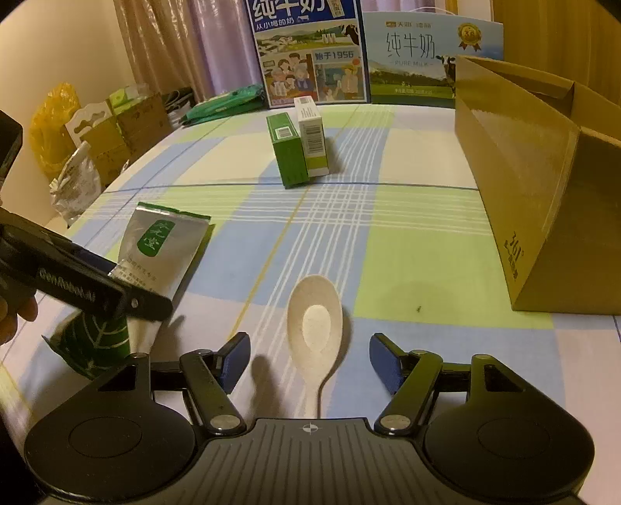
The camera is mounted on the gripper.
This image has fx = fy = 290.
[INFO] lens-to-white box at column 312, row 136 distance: 28.4cm
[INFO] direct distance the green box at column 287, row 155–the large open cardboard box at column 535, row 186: 23.6cm
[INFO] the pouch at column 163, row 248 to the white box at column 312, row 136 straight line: 18.7cm
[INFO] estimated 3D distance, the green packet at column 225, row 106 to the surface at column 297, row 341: 60.2cm
